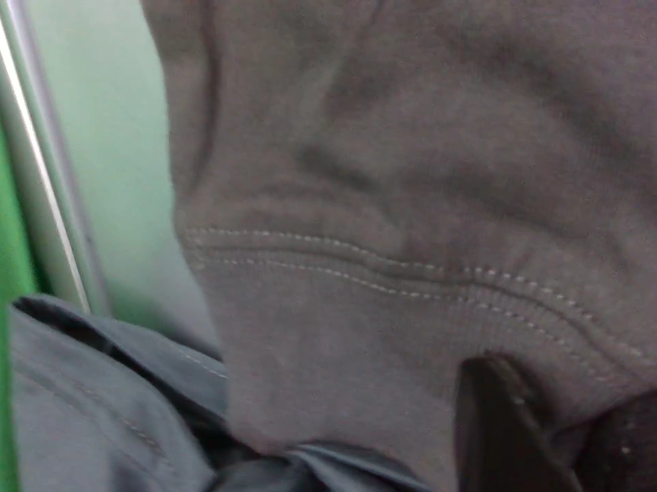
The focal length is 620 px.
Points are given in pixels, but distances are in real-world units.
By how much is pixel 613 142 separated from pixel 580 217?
0.040 ft

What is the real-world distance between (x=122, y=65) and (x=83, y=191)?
0.044 metres

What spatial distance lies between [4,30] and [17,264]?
0.072 meters

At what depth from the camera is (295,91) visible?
0.383 ft

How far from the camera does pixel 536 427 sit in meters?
0.094

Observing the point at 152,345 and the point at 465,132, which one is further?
the point at 152,345

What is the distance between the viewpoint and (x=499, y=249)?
10.4 centimetres

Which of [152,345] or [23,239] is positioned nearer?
[152,345]

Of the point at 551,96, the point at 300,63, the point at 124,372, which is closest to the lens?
the point at 551,96

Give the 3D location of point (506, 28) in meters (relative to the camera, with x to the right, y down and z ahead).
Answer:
(0.026, -0.032, 0.093)

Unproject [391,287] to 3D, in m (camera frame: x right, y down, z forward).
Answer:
(0.012, 0.008, 0.114)

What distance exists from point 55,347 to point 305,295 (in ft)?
0.274

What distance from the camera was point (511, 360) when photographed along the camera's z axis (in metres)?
0.104

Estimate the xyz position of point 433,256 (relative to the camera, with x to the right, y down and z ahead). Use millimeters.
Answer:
(18, 2, 110)

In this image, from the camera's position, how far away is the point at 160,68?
0.451ft

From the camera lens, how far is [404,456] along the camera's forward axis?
130mm

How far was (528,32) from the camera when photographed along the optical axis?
0.092m

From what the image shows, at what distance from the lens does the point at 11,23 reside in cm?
15.8

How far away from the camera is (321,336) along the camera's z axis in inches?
5.00

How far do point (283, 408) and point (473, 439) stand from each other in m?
0.056

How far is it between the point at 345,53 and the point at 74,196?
10.1 centimetres

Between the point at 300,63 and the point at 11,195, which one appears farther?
the point at 11,195

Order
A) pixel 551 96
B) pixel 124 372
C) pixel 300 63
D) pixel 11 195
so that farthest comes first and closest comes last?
1. pixel 11 195
2. pixel 124 372
3. pixel 300 63
4. pixel 551 96
